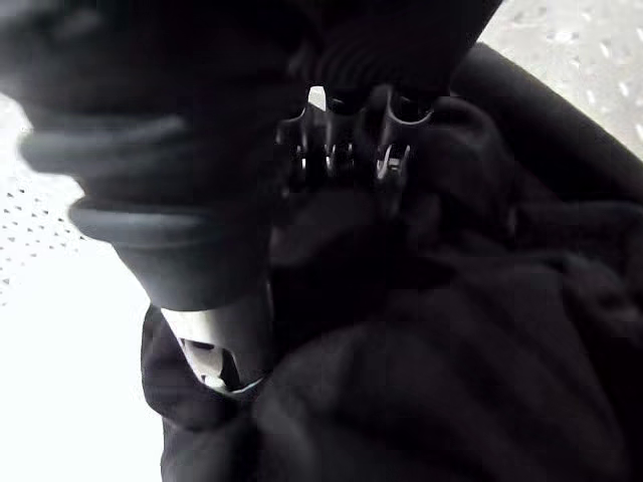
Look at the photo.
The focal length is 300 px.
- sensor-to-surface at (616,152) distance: 149 mm.
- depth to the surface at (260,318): 71 mm.
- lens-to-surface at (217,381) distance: 75 mm.
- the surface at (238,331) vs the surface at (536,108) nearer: The surface at (238,331).
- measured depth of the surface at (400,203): 121 mm.
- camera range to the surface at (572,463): 71 mm.
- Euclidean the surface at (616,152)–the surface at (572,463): 157 mm.
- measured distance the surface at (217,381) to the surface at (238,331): 17 mm.
